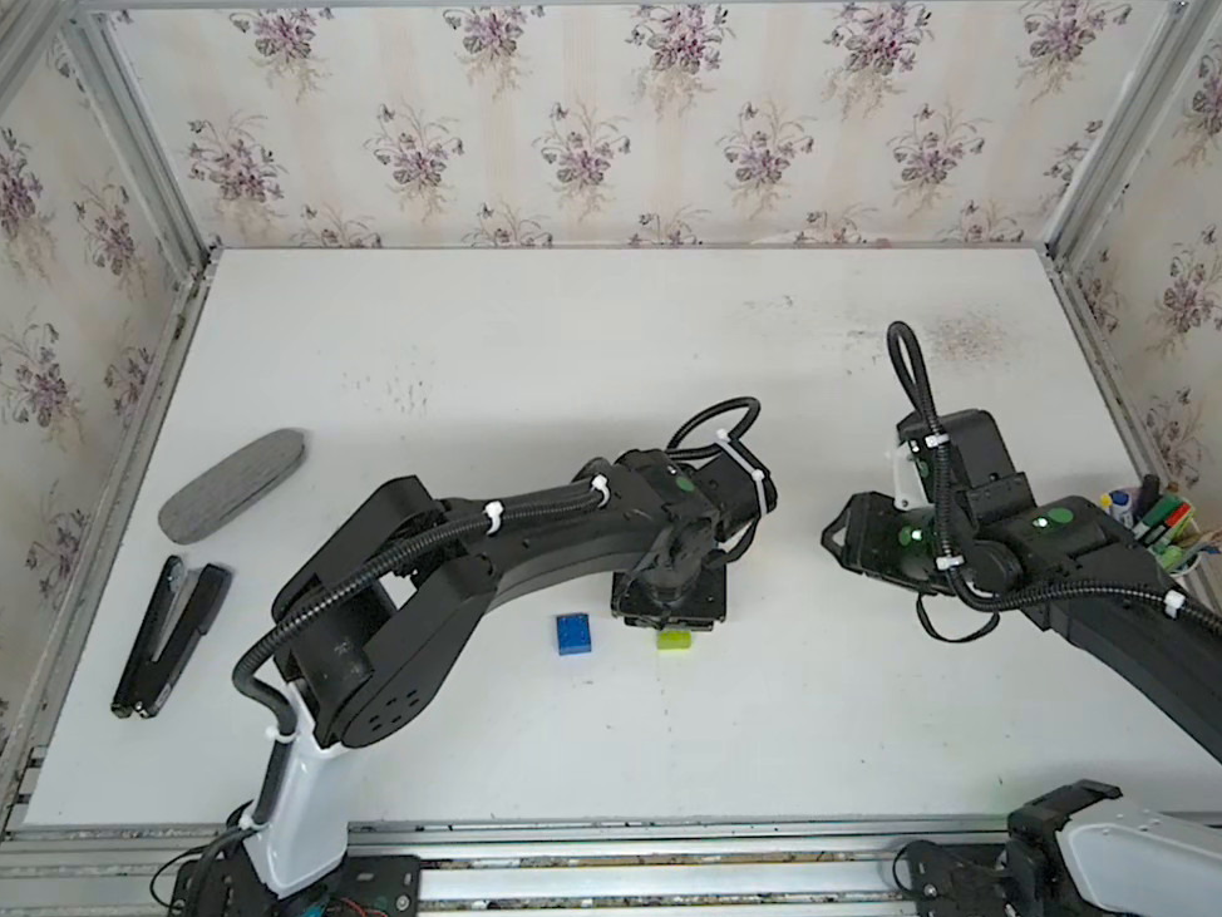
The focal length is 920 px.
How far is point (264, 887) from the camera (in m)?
0.61
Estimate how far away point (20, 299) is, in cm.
91.4
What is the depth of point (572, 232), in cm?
123.5
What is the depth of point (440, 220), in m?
1.22
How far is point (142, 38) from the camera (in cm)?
101.3
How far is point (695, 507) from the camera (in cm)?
66.6
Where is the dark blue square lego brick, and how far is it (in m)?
(573, 627), 0.877 m
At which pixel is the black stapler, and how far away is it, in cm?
(190, 595), 88.7 cm
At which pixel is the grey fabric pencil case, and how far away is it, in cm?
(223, 483), 95.2 cm
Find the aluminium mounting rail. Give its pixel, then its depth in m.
(23, 906), 0.751 m
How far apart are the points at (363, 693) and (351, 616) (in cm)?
4.3
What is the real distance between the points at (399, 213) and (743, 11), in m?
0.51
